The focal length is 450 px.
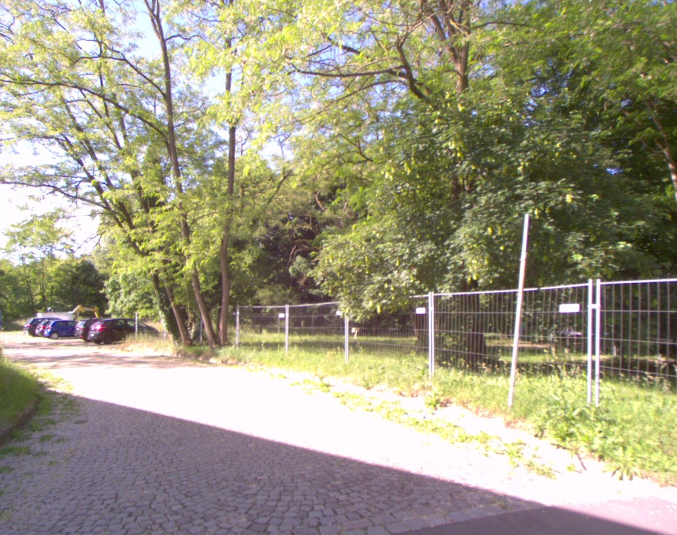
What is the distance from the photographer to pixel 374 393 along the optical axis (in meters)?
9.15

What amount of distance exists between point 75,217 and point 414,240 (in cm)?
1685

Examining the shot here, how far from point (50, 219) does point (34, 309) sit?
5485 cm

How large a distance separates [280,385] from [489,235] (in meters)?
6.42

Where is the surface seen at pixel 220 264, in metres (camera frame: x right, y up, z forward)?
(-4.94, 0.06, 18.95)

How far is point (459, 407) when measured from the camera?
23.5 ft

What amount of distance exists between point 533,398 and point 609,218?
369cm

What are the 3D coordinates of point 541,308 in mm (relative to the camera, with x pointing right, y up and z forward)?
(4213, -885, 9331)

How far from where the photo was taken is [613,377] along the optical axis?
11230mm

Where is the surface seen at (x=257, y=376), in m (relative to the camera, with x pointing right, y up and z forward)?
(-2.36, -3.19, 12.85)

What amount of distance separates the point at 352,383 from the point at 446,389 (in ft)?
8.13

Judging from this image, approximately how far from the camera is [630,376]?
11174 mm

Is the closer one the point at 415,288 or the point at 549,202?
the point at 549,202

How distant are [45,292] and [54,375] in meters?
60.0

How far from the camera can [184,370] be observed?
1444 centimetres

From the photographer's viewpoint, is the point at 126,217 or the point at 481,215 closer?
the point at 481,215

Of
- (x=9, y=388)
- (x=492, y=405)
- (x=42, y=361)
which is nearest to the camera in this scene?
(x=492, y=405)

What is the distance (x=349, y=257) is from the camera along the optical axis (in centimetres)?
1077

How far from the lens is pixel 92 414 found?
7.88 metres

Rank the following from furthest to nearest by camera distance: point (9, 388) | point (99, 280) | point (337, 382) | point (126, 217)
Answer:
point (99, 280)
point (126, 217)
point (337, 382)
point (9, 388)

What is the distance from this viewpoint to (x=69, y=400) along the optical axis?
9.40m

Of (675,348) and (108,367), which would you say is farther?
(108,367)

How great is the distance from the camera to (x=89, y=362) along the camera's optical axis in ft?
56.3
